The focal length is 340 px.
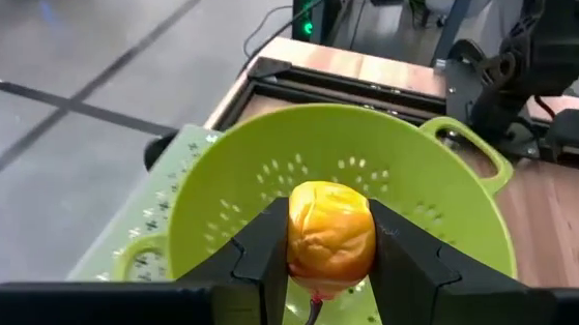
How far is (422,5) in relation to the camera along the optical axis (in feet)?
7.84

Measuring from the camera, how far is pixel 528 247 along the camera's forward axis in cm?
38.4

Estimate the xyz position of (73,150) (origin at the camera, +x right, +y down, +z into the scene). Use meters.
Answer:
(-1.087, -0.060, 1.687)

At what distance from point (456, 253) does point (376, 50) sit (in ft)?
7.59

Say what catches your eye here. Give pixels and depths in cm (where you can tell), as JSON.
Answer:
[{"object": "green colander", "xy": [406, 169], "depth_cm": 20.2}, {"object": "small yellow-orange fruit", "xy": [331, 230], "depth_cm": 8.8}, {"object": "thin stem", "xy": [314, 312]}]

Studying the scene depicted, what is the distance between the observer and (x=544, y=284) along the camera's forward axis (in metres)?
0.36

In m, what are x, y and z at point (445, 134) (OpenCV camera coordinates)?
(0.234, -0.043, 0.496)

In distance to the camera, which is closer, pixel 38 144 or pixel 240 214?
pixel 240 214

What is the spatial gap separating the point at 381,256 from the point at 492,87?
442mm

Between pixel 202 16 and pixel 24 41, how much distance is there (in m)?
1.24

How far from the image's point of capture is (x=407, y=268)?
7.0 centimetres

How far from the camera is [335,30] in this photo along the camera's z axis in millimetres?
2086

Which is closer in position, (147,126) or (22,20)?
(147,126)

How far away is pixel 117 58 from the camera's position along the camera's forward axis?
2.24m

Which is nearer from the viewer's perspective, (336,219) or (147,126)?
(336,219)

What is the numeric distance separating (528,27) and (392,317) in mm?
442

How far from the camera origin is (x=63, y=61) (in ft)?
7.20

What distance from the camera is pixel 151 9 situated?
2.69 meters
